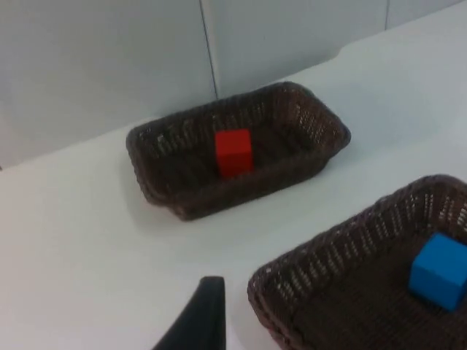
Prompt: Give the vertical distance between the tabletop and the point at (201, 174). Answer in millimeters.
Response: approx. 16 mm

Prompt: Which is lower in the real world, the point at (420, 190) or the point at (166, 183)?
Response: the point at (166, 183)

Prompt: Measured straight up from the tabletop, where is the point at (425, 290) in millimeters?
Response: approx. 29 mm

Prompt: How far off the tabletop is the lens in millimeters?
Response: approx. 449 mm

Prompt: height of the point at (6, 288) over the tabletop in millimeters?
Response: approx. 0 mm

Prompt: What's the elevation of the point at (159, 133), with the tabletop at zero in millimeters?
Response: approx. 54 mm

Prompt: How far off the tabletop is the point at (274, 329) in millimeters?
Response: approx. 61 mm

